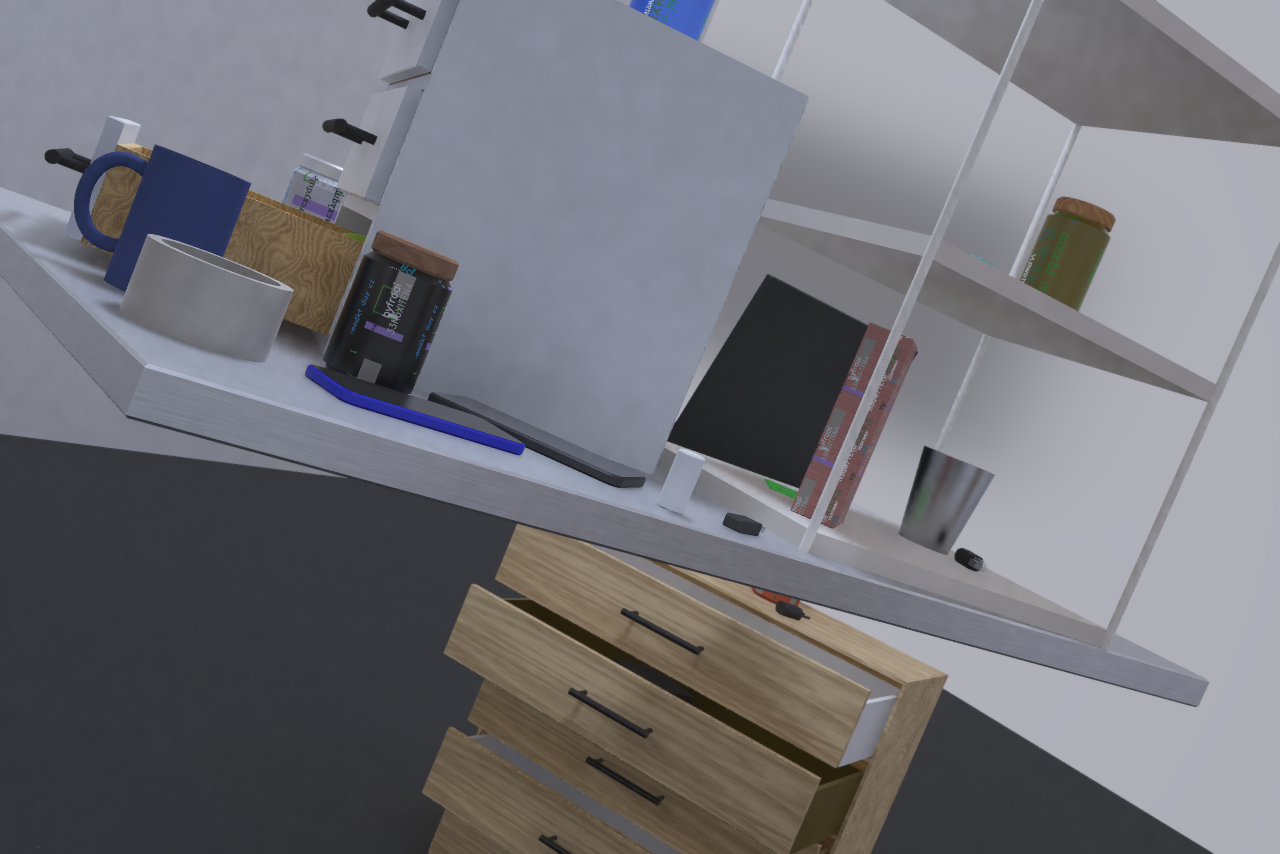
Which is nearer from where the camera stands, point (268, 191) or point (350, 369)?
point (350, 369)

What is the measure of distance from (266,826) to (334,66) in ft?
9.546

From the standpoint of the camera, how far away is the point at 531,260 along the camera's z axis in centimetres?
107.0

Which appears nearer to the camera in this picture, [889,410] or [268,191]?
[889,410]

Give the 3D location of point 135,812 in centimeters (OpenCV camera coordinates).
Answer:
(-79.0, 60.3, 216.2)

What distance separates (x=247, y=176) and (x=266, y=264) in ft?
11.662

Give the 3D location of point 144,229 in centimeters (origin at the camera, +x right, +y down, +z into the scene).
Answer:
(-33.1, -13.2, 92.3)

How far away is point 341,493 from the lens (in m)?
5.065

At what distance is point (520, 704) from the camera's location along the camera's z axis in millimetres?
2317

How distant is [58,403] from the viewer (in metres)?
4.114

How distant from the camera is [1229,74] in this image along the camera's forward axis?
113.0cm

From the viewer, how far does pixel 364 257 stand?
37.00 inches

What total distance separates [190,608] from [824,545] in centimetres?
245.6

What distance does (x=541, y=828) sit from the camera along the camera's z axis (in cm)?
221.6

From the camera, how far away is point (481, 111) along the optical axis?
3.401 feet

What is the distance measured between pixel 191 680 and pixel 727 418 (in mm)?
1763

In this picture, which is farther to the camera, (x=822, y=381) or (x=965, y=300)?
(x=822, y=381)
